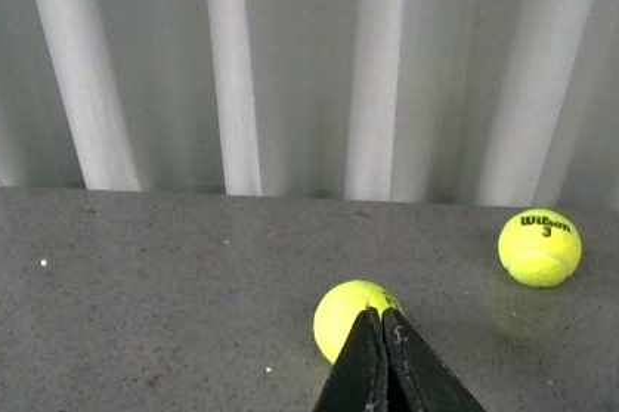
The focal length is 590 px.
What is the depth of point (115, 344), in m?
0.456
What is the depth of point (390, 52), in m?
0.531
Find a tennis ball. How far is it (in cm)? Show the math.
Position in the image: (539, 242)
Edges: (503, 229), (577, 266)
Size in the image = sqrt((577 - 503)**2 + (266 - 229)**2) = 83 px
Physical size ~ 6.7 cm
Depth = focal length * physical size / size in the image = 590 * 6.7 / 83 = 47.6 cm
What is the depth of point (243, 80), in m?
0.553
